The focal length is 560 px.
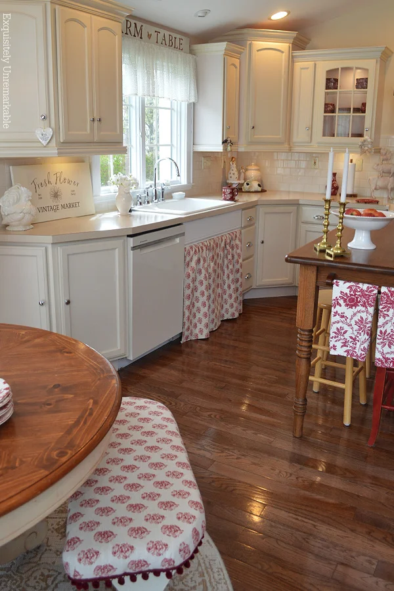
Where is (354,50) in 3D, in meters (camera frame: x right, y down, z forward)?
(1.41, -2.19, 5.04)

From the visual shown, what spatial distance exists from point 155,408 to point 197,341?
2346 mm

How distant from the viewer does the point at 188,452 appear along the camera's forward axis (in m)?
2.72

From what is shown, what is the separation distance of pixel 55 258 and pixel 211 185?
2835mm

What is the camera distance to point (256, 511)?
2295mm

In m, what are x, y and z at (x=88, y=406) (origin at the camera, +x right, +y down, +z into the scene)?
(-0.26, 0.27, 1.38)

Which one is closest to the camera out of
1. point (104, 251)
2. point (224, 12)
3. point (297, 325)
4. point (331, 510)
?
point (331, 510)

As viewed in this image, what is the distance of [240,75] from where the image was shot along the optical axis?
520 cm

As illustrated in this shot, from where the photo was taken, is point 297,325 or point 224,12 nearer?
point 297,325

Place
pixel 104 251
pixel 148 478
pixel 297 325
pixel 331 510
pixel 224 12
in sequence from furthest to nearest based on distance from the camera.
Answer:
pixel 224 12
pixel 104 251
pixel 297 325
pixel 331 510
pixel 148 478

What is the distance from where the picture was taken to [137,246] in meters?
3.48

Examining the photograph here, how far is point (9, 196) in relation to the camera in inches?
124

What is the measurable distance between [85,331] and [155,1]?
2.47 metres

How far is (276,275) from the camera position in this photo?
5.39 m

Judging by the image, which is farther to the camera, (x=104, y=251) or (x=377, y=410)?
(x=104, y=251)

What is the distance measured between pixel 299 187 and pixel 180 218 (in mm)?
2381

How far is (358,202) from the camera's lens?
510cm

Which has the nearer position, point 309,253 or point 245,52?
point 309,253

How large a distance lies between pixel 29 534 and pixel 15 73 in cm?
230

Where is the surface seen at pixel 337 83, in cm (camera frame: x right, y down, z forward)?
(129, -196, 520)

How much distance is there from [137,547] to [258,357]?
2.69 meters

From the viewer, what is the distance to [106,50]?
3.38 meters

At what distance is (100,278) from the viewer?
10.9 feet
